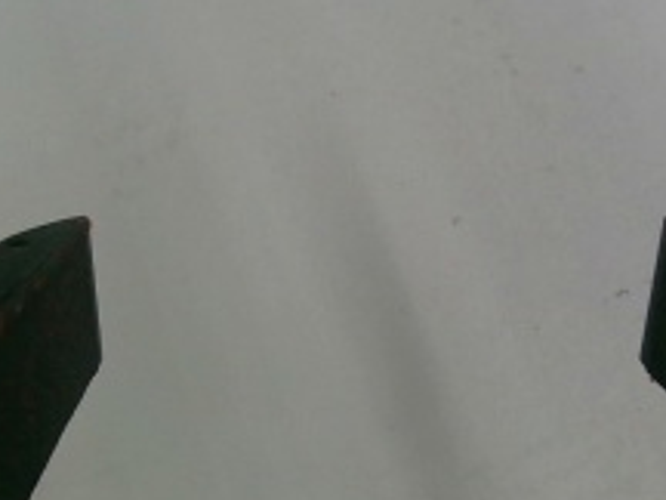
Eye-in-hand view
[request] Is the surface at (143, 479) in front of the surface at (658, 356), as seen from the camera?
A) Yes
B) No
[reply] B
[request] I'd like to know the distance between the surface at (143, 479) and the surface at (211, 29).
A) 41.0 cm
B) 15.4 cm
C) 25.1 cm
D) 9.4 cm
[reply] B
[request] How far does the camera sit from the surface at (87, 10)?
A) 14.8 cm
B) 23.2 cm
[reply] B
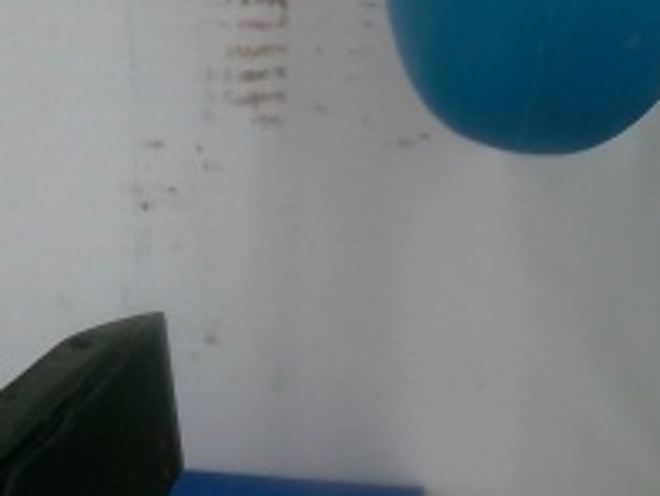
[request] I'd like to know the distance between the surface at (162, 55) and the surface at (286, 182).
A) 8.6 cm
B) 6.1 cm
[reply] A
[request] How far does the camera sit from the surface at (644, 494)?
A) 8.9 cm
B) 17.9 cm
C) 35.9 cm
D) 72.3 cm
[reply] C
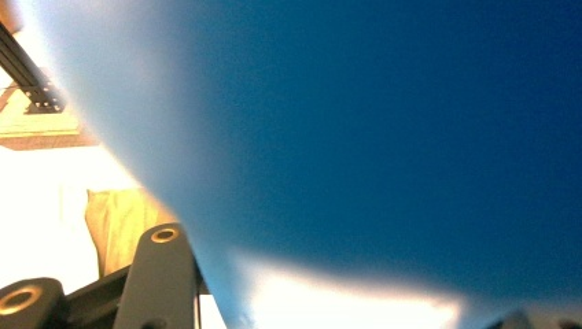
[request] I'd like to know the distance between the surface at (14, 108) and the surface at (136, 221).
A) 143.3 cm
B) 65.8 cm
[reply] A
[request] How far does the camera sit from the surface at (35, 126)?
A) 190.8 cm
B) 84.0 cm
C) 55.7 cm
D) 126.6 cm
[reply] D
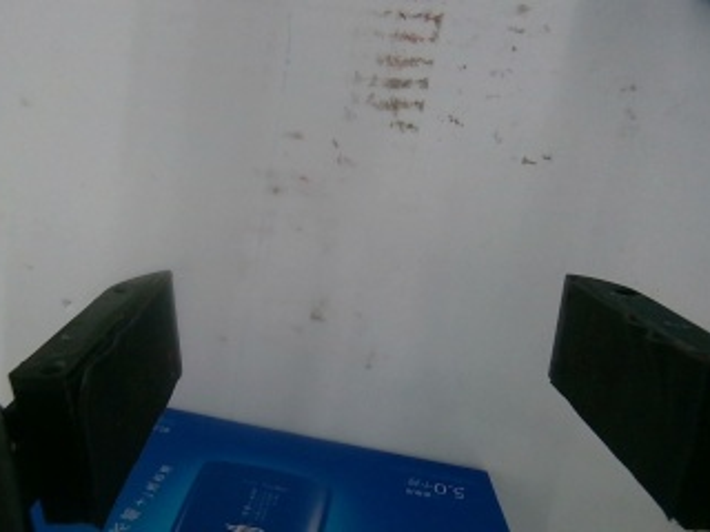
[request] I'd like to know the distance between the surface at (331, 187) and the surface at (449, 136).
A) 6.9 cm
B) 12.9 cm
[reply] A
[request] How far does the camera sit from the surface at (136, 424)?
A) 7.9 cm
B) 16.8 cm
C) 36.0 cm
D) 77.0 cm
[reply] A
